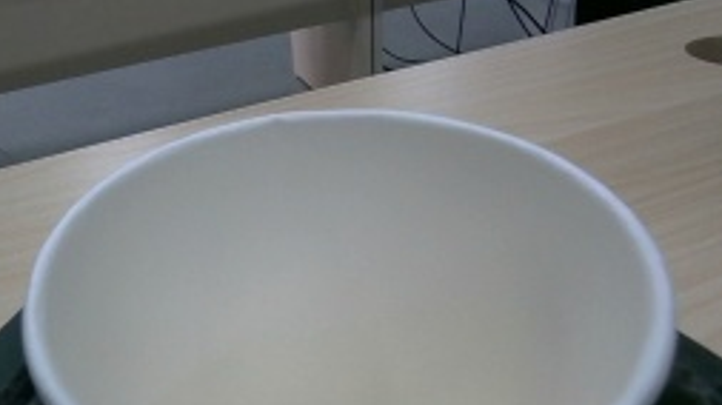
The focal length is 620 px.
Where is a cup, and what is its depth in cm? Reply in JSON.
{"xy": [341, 332], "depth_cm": 10.4}
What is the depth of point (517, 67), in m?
0.35
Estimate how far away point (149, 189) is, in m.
0.08
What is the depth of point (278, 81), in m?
2.09
